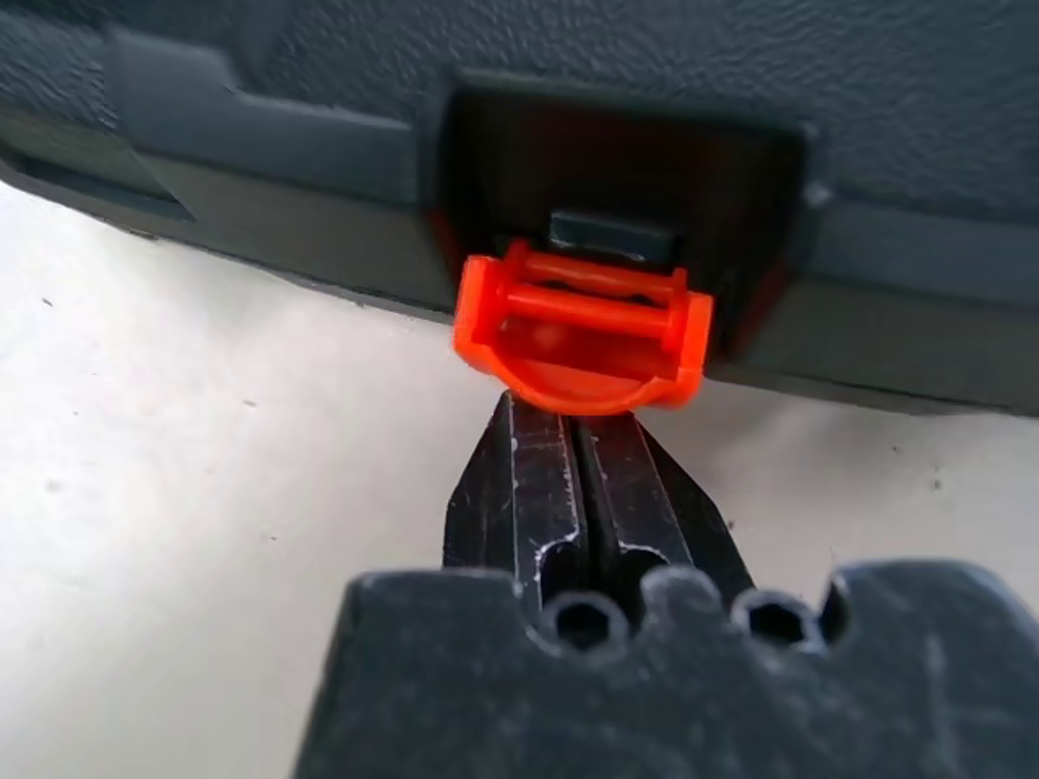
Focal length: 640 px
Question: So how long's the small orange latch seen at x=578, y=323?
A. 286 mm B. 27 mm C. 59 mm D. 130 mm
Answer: B

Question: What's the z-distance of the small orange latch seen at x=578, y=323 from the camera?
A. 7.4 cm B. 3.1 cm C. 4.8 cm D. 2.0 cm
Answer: A

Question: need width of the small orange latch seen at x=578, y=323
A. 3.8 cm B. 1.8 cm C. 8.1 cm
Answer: B

